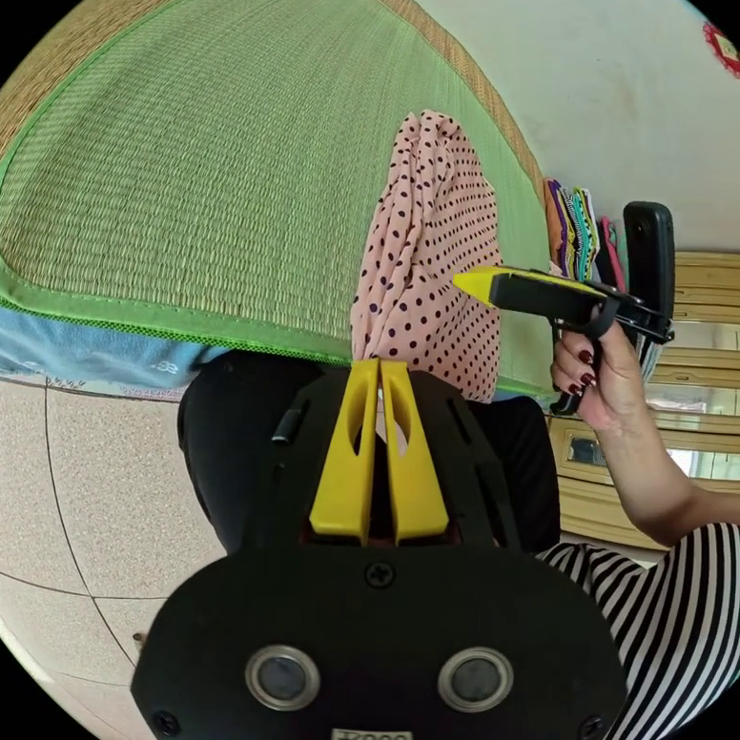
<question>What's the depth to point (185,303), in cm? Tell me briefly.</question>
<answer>About 14.6 centimeters.</answer>
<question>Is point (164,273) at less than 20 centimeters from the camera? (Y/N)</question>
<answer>Y.</answer>
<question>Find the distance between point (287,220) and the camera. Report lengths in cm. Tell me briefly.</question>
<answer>19.0 centimeters.</answer>
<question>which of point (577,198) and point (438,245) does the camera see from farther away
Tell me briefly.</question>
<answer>The more distant is point (577,198).</answer>
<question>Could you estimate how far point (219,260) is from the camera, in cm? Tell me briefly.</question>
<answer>About 15.9 centimeters.</answer>
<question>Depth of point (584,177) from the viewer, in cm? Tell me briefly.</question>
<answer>82.0 centimeters from the camera.</answer>
